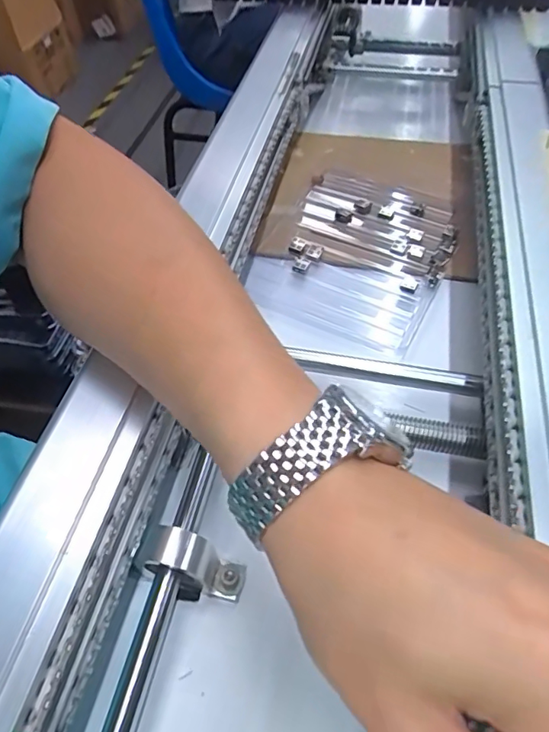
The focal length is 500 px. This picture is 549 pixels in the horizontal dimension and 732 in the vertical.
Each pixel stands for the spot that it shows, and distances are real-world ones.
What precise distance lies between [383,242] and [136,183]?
0.936 feet

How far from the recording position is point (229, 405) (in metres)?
0.18

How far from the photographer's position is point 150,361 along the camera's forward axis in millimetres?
221

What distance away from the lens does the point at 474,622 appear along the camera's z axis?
0.12 m

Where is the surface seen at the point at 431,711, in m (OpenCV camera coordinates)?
(0.041, 0.091, 0.131)

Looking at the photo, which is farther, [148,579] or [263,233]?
[263,233]

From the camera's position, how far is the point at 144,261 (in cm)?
22.9

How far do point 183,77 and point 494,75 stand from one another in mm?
758

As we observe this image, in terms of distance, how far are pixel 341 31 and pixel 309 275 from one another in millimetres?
465

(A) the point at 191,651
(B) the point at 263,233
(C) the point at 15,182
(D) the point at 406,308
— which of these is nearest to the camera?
(C) the point at 15,182

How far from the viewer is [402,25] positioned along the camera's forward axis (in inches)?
25.81

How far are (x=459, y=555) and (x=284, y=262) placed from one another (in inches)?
14.70

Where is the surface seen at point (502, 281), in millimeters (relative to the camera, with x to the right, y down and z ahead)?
(144, -53, 317)

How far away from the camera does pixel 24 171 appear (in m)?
0.25

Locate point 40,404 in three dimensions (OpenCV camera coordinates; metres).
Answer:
(-0.308, 0.051, 0.659)

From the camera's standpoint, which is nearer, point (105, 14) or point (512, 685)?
point (512, 685)

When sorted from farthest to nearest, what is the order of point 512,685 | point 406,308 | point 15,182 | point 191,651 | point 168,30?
point 168,30
point 406,308
point 191,651
point 15,182
point 512,685

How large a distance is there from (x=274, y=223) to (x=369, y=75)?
0.34 meters

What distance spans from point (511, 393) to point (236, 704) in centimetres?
22.5

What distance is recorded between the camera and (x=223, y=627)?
297 mm

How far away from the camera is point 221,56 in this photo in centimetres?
98.6

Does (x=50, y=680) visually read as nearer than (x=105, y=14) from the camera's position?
Yes

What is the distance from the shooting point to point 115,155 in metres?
0.27
